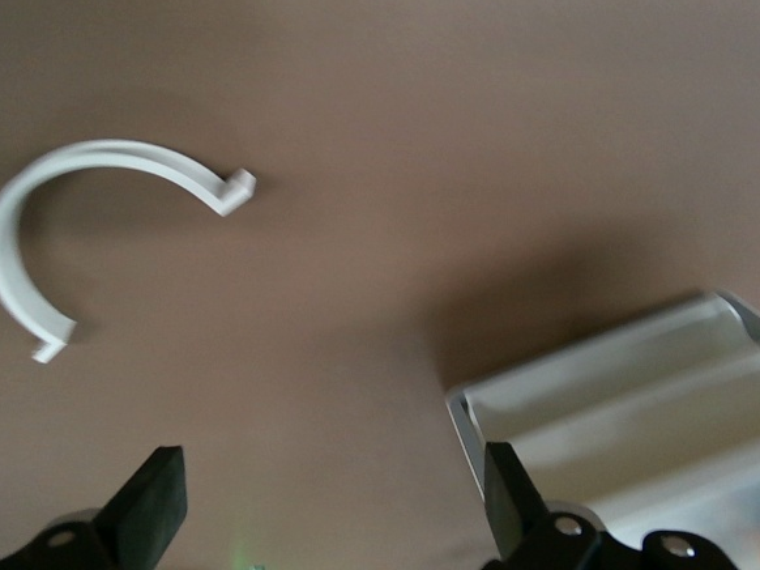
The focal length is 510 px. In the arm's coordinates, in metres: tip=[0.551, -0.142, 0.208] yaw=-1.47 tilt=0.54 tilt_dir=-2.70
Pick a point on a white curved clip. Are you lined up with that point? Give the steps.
White curved clip: at (13, 288)
Going straight down, the gripper lands at: (289, 181)
Offset right in the picture: about -0.184 m
Offset up in the picture: about -0.047 m
Picture right, in the arm's axes = (cos(yaw), sin(yaw)) = (cos(-1.47), sin(-1.47)) = (0.101, -0.995)
Picture up, in the arm's axes = (-sin(yaw), cos(yaw)) = (0.995, 0.101)
Move = offset right * picture right + offset up * picture up = -0.184 * (0.101, -0.995) + (-0.047) * (0.995, 0.101) = (-0.065, 0.178) m
New position = tip + move = (0.551, -0.142) + (-0.065, 0.178) = (0.486, 0.036) m
Distance to move = sqrt((-0.065)^2 + 0.178^2) = 0.189 m
Lined up (within 0.02 m)? 0.189 >= 0.02, so no
